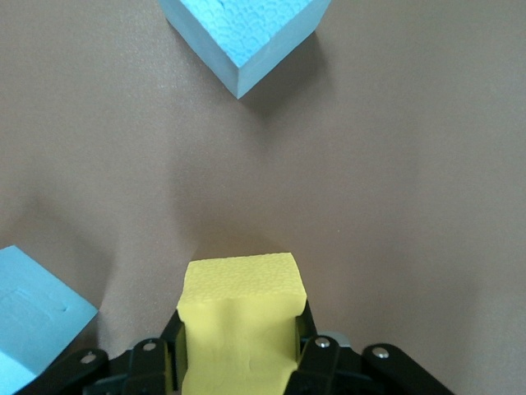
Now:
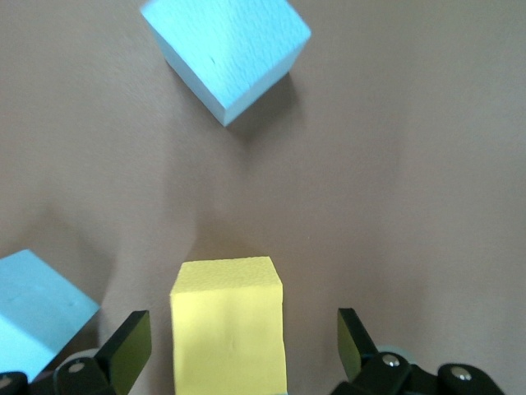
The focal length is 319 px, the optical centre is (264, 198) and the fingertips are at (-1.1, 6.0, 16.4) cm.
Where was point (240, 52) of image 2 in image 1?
out of view
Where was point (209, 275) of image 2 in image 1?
[220, 277]
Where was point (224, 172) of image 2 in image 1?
[239, 154]
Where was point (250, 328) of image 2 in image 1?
[267, 343]
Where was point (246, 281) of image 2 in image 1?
[262, 286]
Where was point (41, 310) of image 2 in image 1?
[25, 318]
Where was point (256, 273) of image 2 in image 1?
[276, 275]
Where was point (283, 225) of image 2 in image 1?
[309, 215]
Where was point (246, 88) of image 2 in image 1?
[266, 40]
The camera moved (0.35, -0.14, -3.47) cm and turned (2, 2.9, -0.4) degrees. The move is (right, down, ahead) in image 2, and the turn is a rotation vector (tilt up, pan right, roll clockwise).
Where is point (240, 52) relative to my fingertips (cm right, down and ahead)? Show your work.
In image 1: out of view, so can't triangulate
Estimated depth ≈ 15.5 cm
Right of the camera = (x - centre x) × depth / focal length = (240 - 264) × 15.5 / 319 = -1.2 cm
Down from the camera = (y - centre y) × depth / focal length = (52 - 198) × 15.5 / 319 = -7.1 cm
Offset = (right, down, depth) - fingertips = (-1.2, -7.1, 15.5) - (-1.1, 6.0, 16.4) = (-0.1, -13.1, -0.9) cm
Between the fingers? no
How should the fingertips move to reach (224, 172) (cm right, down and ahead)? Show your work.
In image 1: (239, 154)
Lens distortion: small
Corrected for the turn = (239, 154) rotated by (-2, -2.9, 0.4) degrees = (223, 165)
Parallax in y = 165 - 172 = -7 px, too small to triangulate
Estimated depth ≈ 21.7 cm
Right of the camera = (x - centre x) × depth / focal length = (224 - 264) × 21.7 / 319 = -2.7 cm
Down from the camera = (y - centre y) × depth / focal length = (172 - 198) × 21.7 / 319 = -1.8 cm
Offset = (right, down, depth) - fingertips = (-2.7, -1.8, 21.7) - (-1.1, 6.0, 16.4) = (-1.6, -7.8, 5.3) cm
Between the fingers? no
